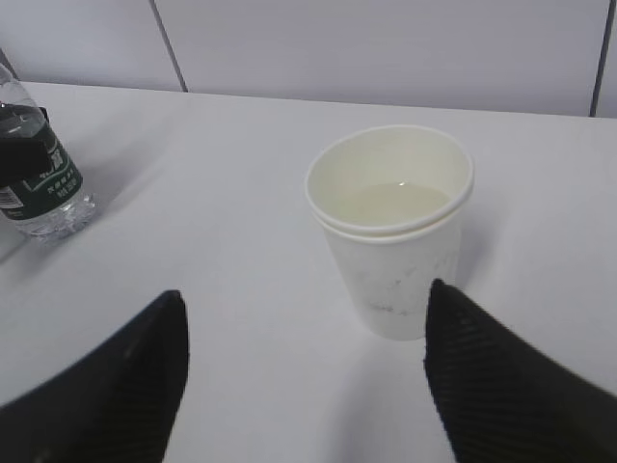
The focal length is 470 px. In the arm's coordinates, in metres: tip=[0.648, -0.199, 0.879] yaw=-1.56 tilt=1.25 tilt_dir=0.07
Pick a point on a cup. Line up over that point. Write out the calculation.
Cup: pixel (390, 232)
Going straight down, the gripper lands: below the image
Gap right in the image: about 0.029 m
Gap up in the image: about 0.058 m
Image right, in the arm's axes = (cos(yaw), sin(yaw)) = (cos(-1.56), sin(-1.56)) = (0.011, -1.000)
Image up, in the arm's axes = (-sin(yaw), cos(yaw)) = (1.000, 0.011)
Move = gap right * image right + gap up * image up = 0.029 * (0.011, -1.000) + 0.058 * (1.000, 0.011) = (0.058, -0.028) m
Target = tip + move = (0.648, -0.199) + (0.058, -0.028) = (0.706, -0.227) m
Distance to move = sqrt(0.058^2 + (-0.028)^2) = 0.064 m
Already lined up (within 0.02 m)? 0.064 >= 0.02, so no
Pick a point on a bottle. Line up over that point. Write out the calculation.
Bottle: pixel (39, 177)
Going straight down, the gripper lands: below the image
Gap right in the image: about -0.203 m
Gap up in the image: about 0.200 m
Image right, in the arm's axes = (cos(yaw), sin(yaw)) = (cos(-1.56), sin(-1.56)) = (0.011, -1.000)
Image up, in the arm's axes = (-sin(yaw), cos(yaw)) = (1.000, 0.011)
Move = gap right * image right + gap up * image up = -0.203 * (0.011, -1.000) + 0.200 * (1.000, 0.011) = (0.198, 0.205) m
Target = tip + move = (0.648, -0.199) + (0.198, 0.205) = (0.846, 0.006) m
Distance to move = sqrt(0.198^2 + 0.205^2) = 0.285 m
Already lined up (within 0.02 m)? 0.285 >= 0.02, so no
